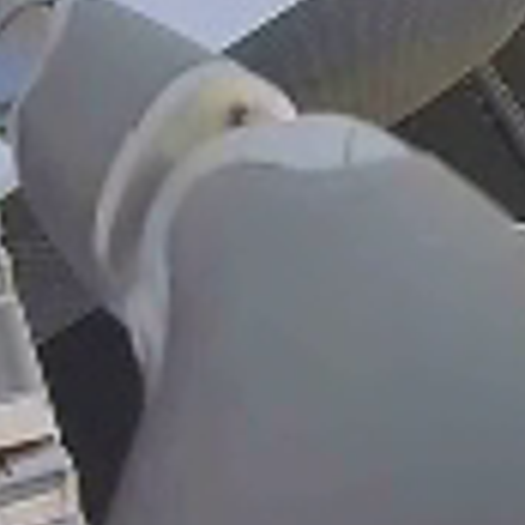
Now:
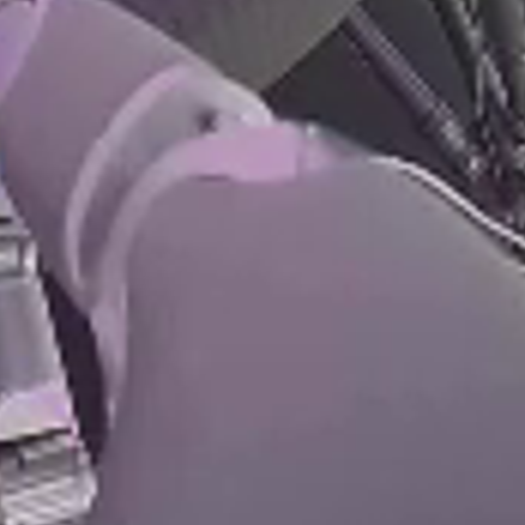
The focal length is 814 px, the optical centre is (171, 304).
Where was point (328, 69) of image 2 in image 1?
[453, 120]
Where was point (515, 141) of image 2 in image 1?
out of view
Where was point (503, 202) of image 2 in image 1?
out of view
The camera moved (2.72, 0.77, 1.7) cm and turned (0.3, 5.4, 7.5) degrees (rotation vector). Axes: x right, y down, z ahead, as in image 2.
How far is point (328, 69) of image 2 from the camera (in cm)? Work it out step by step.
In image 1: (453, 120)
Lens distortion: too large to triangulate
Estimated depth ≈ 69.7 cm
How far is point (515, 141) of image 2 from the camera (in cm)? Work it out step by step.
In image 1: out of view, so can't triangulate
Estimated depth ≈ 67.6 cm
